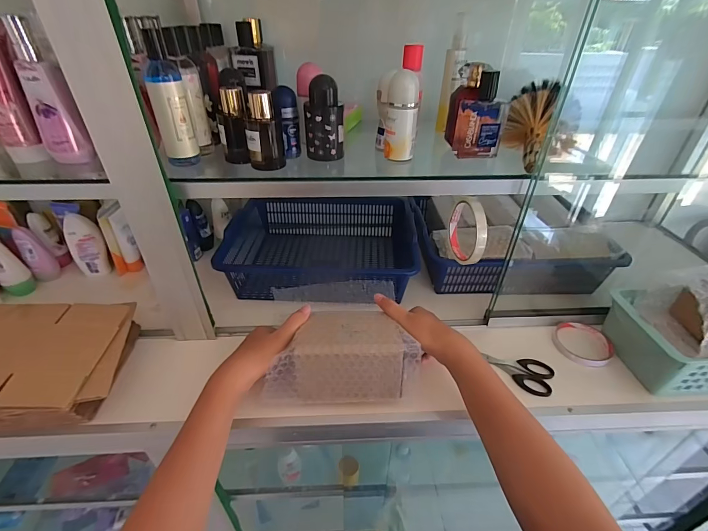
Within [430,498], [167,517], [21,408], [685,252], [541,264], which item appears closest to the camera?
[167,517]

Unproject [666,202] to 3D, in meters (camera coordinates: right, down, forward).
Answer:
(0.715, -0.143, 0.800)

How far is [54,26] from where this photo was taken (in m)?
0.314

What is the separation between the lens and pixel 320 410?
0.456 metres

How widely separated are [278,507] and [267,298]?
835 mm

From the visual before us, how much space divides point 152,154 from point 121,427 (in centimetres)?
33.1

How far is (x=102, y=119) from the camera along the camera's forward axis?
0.355 m

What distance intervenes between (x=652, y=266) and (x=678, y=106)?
1155 millimetres

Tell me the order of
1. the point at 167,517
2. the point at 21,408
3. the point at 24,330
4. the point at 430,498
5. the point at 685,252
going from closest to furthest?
1. the point at 167,517
2. the point at 21,408
3. the point at 24,330
4. the point at 685,252
5. the point at 430,498

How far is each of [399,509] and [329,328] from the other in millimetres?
1136

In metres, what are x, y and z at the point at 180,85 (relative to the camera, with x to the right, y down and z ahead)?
(-0.208, -0.216, 0.418)

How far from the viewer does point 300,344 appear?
1.377ft

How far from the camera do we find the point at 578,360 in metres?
0.507

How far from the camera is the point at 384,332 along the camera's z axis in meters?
0.446

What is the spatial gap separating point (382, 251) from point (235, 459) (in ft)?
3.320

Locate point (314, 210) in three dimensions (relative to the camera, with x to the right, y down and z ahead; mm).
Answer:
(-89, -124, 782)

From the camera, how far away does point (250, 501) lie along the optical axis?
1.096 metres

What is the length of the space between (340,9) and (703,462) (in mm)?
1740

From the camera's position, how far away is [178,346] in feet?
1.766

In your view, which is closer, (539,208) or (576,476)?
(576,476)

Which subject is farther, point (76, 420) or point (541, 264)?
point (541, 264)

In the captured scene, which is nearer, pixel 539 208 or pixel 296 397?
pixel 296 397

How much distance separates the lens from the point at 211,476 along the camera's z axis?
1.163 feet
